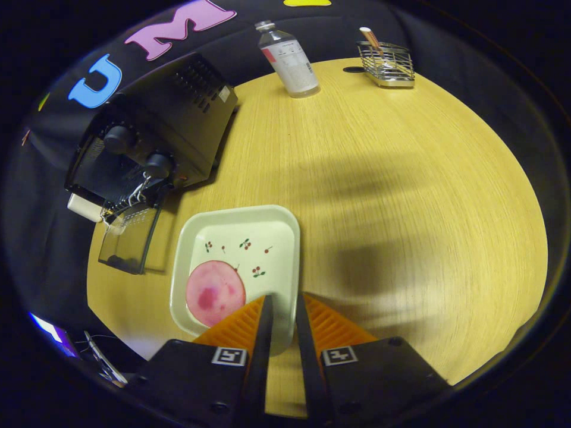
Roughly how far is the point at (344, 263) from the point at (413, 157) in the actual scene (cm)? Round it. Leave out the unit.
14
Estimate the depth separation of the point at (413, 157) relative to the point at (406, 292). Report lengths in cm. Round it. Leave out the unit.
4
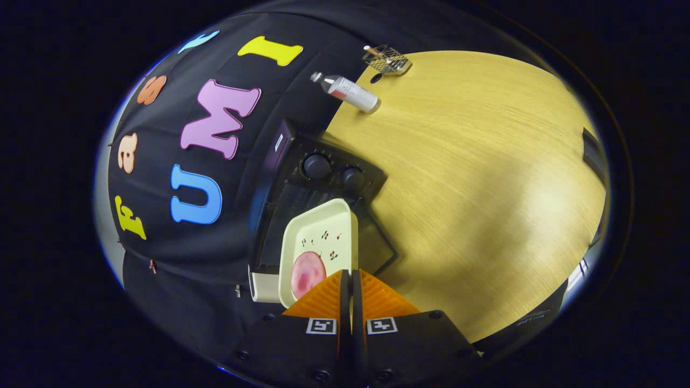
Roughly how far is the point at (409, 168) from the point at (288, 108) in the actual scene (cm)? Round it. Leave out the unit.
62
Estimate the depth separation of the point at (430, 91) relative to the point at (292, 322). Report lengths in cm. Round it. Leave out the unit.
20
